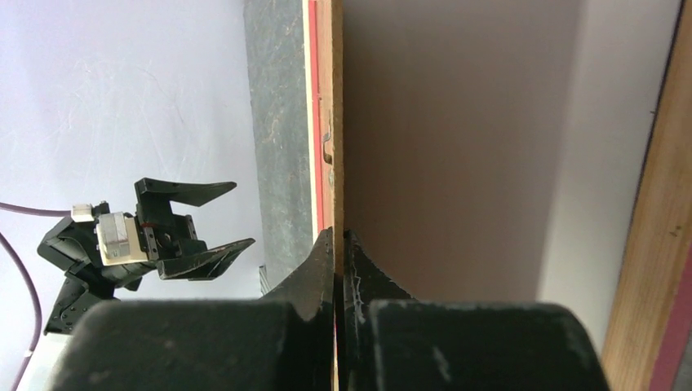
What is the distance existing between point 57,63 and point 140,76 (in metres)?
0.140

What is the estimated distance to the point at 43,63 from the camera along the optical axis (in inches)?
26.26

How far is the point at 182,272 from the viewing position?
424mm

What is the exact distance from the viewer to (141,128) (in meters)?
0.764

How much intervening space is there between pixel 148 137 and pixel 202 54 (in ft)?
0.714

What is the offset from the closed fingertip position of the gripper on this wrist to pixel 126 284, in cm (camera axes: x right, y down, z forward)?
(-30.7, 10.8, 34.5)

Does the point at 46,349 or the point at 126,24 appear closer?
the point at 46,349

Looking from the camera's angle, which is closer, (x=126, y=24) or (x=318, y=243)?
(x=318, y=243)

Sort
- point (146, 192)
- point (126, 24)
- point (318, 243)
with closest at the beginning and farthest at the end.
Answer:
point (318, 243)
point (146, 192)
point (126, 24)

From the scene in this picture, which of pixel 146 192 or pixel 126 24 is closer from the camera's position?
pixel 146 192

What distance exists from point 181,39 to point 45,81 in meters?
0.266

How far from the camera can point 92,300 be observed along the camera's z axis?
0.463 m

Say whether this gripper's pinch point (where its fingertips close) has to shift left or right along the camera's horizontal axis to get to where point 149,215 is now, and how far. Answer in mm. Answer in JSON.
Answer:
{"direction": "left", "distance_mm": 245}

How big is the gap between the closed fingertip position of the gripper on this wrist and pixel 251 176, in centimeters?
78.7

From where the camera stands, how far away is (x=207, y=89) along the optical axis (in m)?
0.799

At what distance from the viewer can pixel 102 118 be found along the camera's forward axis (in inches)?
28.73

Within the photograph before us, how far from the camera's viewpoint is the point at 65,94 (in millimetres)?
694

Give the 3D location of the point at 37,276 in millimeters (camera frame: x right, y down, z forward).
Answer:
(-661, 173, 755)

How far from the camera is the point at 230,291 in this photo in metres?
0.965

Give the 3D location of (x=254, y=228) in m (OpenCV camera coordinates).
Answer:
(-0.240, 0.085, 0.942)

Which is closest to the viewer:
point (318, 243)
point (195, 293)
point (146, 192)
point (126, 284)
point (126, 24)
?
point (318, 243)

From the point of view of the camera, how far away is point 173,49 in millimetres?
749

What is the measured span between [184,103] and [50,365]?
1.769 feet

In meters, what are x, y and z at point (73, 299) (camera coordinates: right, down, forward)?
(-0.357, 0.136, 0.461)

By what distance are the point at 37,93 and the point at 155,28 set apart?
0.255 metres

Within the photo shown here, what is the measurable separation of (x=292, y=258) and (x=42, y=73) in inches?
23.57

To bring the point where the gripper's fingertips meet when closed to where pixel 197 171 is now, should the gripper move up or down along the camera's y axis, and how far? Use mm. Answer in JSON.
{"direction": "up", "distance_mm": 77}
